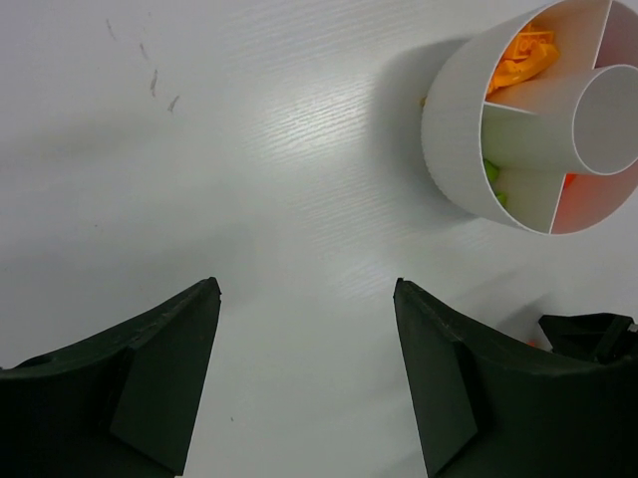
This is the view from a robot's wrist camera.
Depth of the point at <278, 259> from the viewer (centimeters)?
31.2 cm

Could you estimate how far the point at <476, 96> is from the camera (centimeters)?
23.2 cm

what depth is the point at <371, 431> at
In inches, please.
14.9 in

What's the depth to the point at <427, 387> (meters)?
0.106 m

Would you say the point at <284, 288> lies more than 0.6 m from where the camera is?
no

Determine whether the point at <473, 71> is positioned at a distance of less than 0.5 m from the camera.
yes

